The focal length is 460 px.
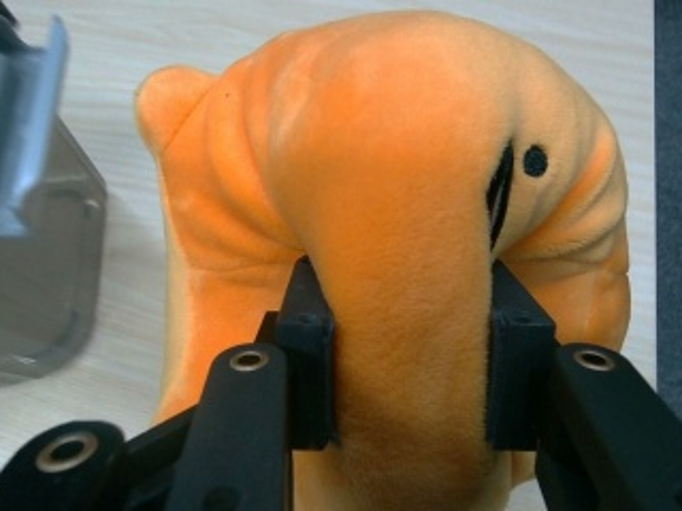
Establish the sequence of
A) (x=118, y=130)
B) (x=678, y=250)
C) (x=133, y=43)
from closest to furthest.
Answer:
(x=118, y=130)
(x=133, y=43)
(x=678, y=250)

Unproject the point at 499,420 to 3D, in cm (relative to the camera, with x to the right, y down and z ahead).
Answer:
(2.6, 2.7, 7.6)

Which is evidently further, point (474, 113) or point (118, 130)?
point (118, 130)

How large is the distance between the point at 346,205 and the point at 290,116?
19 mm

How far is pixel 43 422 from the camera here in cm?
22.4

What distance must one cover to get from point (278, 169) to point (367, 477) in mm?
57

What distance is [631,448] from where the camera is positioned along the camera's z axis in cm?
5.1

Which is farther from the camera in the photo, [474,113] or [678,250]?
[678,250]

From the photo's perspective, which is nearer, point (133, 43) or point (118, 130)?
point (118, 130)

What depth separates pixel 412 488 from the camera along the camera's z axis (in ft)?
0.266

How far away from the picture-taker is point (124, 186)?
11.17 inches

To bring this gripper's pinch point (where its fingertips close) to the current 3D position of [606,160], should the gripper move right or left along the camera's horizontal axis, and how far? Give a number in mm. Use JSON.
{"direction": "right", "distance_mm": 37}

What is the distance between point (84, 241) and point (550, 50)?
0.314 meters

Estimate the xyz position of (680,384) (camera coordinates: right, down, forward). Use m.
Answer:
(0.605, 0.230, 0.800)

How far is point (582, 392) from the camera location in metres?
0.061

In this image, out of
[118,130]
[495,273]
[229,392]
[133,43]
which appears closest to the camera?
[229,392]

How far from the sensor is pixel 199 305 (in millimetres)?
112

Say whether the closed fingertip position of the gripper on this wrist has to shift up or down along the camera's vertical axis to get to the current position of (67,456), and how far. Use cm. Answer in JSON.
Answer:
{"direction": "down", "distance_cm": 1.8}

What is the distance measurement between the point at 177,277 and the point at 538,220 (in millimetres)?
84

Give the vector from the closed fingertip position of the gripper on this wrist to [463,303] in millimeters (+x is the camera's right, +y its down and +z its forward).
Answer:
(7, 1, -39)

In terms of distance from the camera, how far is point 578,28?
314 mm

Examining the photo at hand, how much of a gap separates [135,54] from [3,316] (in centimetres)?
22.4

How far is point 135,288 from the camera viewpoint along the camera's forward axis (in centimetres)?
25.2

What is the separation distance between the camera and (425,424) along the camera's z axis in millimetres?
78

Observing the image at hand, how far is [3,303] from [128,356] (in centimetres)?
6.3

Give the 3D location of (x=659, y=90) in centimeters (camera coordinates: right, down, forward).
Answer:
(77.3, -40.1, 109.2)

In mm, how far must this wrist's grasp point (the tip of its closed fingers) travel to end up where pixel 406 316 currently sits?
39
